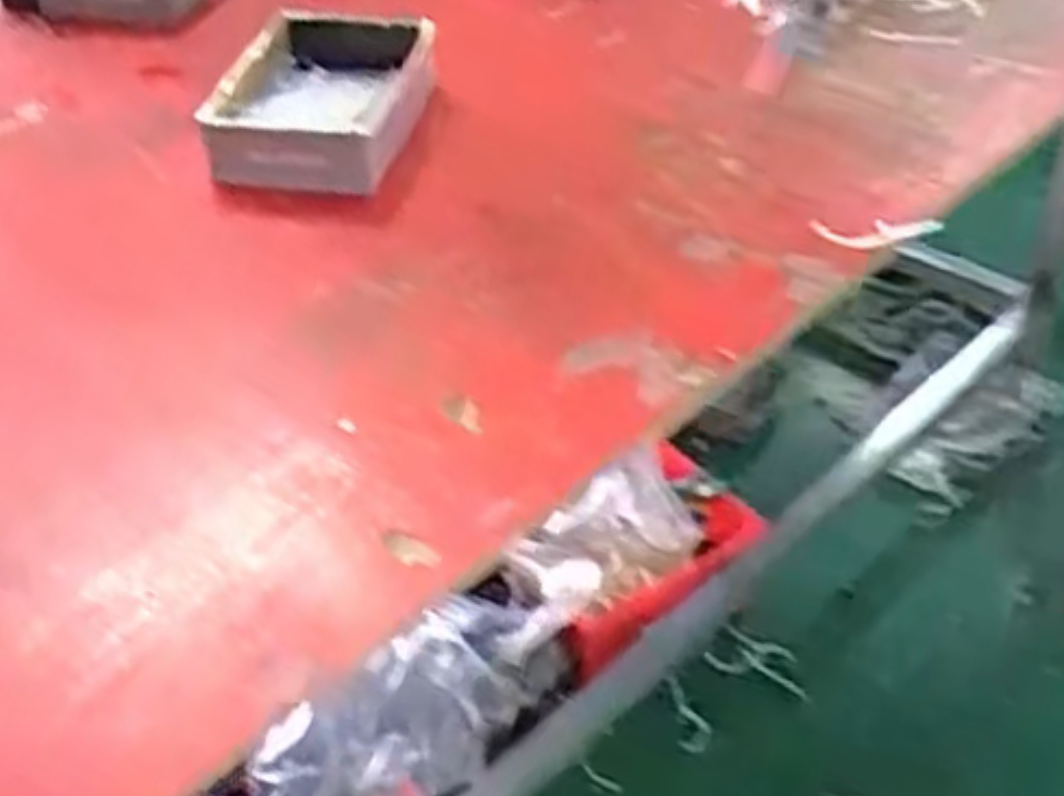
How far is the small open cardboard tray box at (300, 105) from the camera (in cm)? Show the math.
Edges: (196, 111), (425, 111)
Physical size ≈ 22.4 cm
Apparent size = 425 - 196 = 229 px
Focal length ≈ 1390 px
Distance = focal length × physical size / apparent size = 1390 × 22.4 / 229 = 136.0 cm
